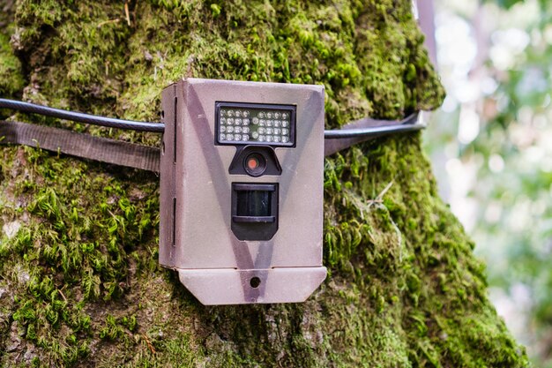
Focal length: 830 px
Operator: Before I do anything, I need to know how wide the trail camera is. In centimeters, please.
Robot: 13
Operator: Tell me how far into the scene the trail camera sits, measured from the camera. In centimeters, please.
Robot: 68
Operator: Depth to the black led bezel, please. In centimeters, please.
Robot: 69
